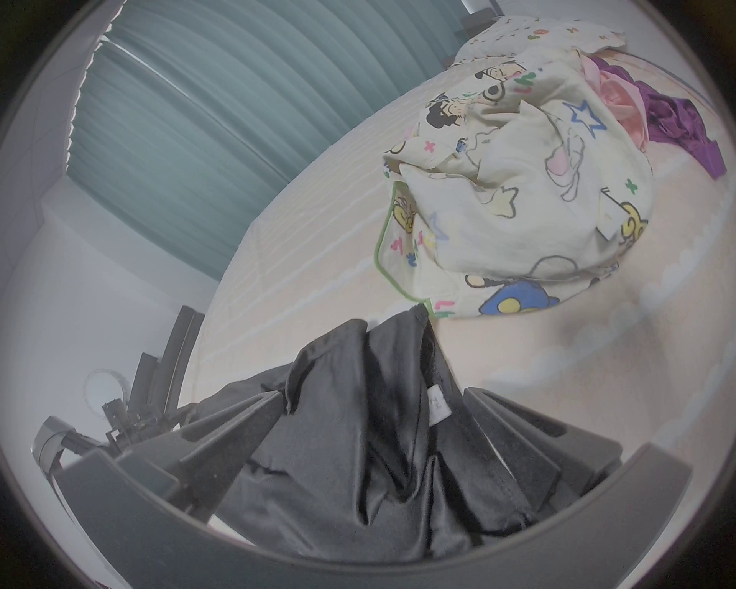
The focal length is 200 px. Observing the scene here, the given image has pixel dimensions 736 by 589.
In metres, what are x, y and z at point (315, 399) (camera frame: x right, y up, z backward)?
(-0.043, -0.086, -0.149)

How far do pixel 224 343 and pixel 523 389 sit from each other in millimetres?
557

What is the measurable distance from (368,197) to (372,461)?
33.4cm

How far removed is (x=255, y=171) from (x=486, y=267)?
175.7 centimetres

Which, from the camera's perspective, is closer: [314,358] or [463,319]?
[463,319]

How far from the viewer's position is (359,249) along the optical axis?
0.250 meters

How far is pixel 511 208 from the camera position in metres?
0.076

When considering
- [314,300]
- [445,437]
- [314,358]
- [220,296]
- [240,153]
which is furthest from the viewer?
[240,153]

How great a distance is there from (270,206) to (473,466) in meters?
1.261

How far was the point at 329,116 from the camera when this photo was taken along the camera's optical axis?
3.307ft

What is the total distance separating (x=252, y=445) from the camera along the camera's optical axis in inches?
2.42

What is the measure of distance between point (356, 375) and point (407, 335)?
4.7 centimetres

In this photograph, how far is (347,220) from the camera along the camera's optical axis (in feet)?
1.011

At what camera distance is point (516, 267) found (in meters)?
0.082

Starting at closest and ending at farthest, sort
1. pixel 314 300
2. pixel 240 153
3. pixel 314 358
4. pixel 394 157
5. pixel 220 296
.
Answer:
pixel 394 157 → pixel 314 358 → pixel 314 300 → pixel 220 296 → pixel 240 153

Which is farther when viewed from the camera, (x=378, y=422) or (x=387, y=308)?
(x=387, y=308)

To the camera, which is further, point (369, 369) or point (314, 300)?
point (314, 300)

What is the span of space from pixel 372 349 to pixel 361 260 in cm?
12.2

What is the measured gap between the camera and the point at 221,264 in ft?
6.514

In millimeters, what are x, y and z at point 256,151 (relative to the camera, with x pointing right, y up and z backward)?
(-810, 1044, -1131)

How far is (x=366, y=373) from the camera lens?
0.446ft

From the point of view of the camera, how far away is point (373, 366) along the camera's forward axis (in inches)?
5.44

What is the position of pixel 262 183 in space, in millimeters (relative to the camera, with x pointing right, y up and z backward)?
(-839, 887, -1344)
